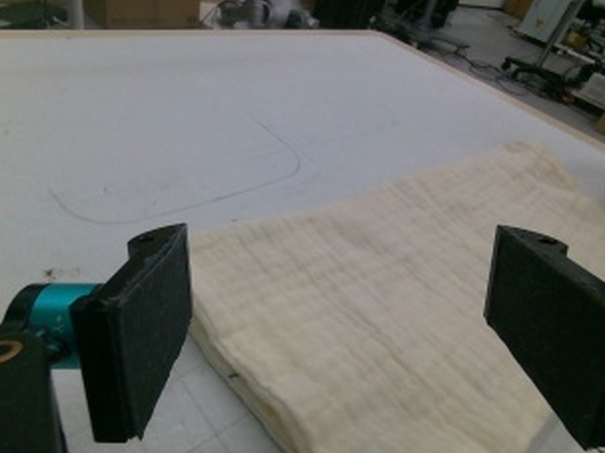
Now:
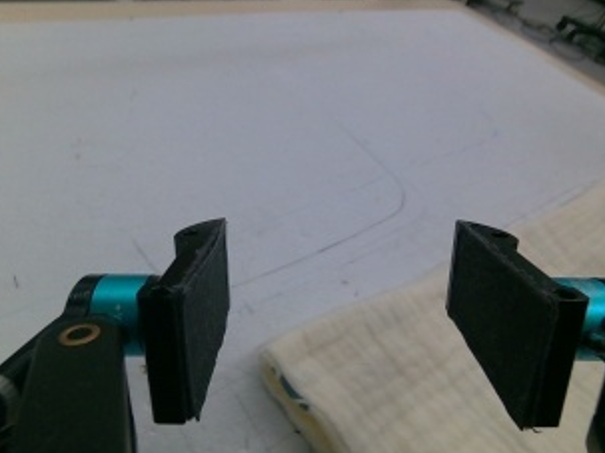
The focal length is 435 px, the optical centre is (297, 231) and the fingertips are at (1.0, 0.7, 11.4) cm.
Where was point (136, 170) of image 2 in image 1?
[59, 142]
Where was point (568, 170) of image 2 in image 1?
[453, 148]
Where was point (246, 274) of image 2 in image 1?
[146, 214]
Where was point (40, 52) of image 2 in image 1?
out of view
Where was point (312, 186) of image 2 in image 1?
[216, 155]
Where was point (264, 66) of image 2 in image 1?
[188, 74]
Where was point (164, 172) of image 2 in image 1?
[84, 144]
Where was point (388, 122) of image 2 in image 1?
[295, 114]
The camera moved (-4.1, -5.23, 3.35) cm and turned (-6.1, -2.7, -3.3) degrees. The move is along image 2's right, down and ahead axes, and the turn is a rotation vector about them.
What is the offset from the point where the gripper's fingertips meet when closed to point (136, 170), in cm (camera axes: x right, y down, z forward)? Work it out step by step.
Same point in image 1: (59, 142)
Lens distortion: small
Corrected for the turn = (59, 142) rotated by (6.1, 2.7, 3.3) degrees = (85, 82)
Parallax in y = 82 - 170 = -88 px
Pixels from centre = 82 - 231 = -149 px
Depth = (focal length * move down - pixels from centre * move ahead) / parallax = (435 * (-5.23) - (-149) * 3.35) / (-88) = (-2275.05 - (-499.15)) / (-88) = -1775.9 / (-88) = 20.2 cm
Right of the camera = (x - centre x) * depth / focal length = (136 - 297) * 20.2 / 435 = -7.5 cm
Down from the camera = (y - centre y) * depth / focal length = (170 - 231) * 20.2 / 435 = -2.8 cm
Offset = (right, down, depth) - fingertips = (-7.5, -2.8, 20.2) - (1.0, 0.7, 11.4) = (-8.5, -3.5, 8.8) cm
Between the fingers? no
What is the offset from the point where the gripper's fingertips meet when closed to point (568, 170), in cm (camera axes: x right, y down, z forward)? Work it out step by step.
Same point in image 1: (453, 148)
Lens distortion: small
Corrected for the turn = (453, 148) rotated by (6.1, 2.7, 3.3) degrees = (487, 107)
Parallax in x = 487 - 568 = -81 px
Pixels from centre = 487 - 297 = 190 px
Depth = (focal length * move right - pixels from centre * move ahead) / parallax = (435 * (-4.1) - 190 * 3.35) / (-81) = (-1783.5 - 636.5) / (-81) = -2420 / (-81) = 29.9 cm
Right of the camera: about 18.8 cm
Down from the camera: about -4.2 cm
Offset = (right, down, depth) - fingertips = (18.8, -4.2, 29.9) - (1.0, 0.7, 11.4) = (17.8, -4.9, 18.5) cm
Between the fingers? no
